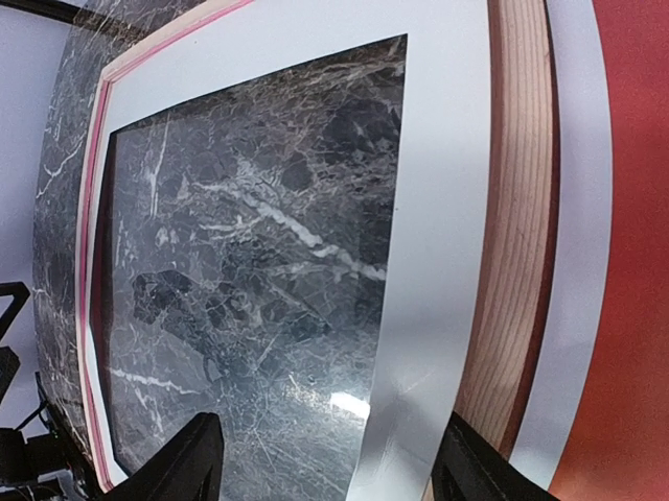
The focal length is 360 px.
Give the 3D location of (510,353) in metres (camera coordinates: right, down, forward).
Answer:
(0.050, 0.028, 0.085)

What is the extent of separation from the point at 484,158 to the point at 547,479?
0.346 feet

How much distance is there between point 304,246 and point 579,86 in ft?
0.388

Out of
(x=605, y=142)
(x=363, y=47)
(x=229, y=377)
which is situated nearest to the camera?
(x=605, y=142)

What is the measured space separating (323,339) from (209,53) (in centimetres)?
17.3

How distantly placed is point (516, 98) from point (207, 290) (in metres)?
0.165

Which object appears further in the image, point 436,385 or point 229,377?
point 229,377

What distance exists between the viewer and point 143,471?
0.197 feet

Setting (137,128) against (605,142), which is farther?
(137,128)

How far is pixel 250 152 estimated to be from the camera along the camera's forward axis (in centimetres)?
16.5

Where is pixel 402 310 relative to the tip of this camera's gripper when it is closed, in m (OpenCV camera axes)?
(0.024, -0.033, 0.018)

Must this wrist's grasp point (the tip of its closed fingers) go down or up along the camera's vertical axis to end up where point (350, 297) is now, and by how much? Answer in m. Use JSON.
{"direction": "up", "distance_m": 0.034}

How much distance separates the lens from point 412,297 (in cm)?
10.9

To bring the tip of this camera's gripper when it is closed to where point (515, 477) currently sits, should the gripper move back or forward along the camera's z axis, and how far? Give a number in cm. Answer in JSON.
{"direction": "back", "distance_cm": 3.8}

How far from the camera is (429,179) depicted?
106mm

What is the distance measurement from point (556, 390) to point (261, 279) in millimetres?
126

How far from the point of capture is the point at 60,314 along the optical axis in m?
0.367

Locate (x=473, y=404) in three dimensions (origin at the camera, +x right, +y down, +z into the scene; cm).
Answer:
(4.2, 4.4, 9.0)

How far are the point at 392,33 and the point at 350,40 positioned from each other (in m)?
0.020

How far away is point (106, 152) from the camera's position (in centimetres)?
25.9

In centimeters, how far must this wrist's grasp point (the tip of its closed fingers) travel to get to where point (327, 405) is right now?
4.8

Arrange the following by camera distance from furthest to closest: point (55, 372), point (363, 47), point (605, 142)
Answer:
point (55, 372) > point (363, 47) > point (605, 142)

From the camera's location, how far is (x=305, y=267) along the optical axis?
146mm

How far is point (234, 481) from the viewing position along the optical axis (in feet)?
0.576

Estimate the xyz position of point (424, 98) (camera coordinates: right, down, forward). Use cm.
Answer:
(3.3, -5.0, 10.8)

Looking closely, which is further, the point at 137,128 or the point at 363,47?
the point at 137,128

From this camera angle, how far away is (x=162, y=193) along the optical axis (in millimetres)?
210
